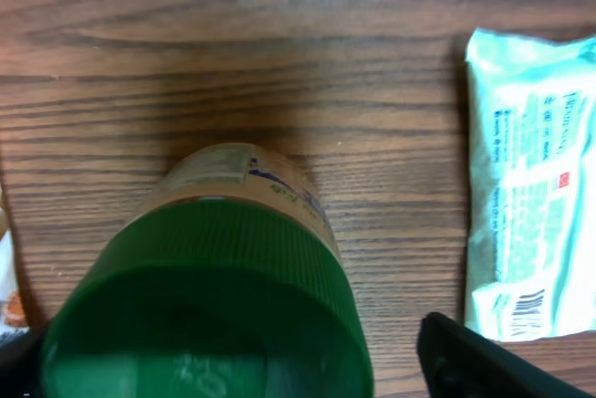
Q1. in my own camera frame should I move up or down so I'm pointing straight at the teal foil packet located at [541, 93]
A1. up

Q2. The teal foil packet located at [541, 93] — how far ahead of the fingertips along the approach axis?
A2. 3.7 cm

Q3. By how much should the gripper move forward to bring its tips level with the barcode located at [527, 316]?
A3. 3.8 cm

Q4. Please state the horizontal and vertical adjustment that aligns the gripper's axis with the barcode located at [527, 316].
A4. 10.8 cm to the right, 3.1 cm down

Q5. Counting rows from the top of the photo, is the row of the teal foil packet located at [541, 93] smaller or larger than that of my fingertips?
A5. smaller

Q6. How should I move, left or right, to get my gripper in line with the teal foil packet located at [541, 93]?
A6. right

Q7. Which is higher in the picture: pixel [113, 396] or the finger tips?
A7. the finger tips

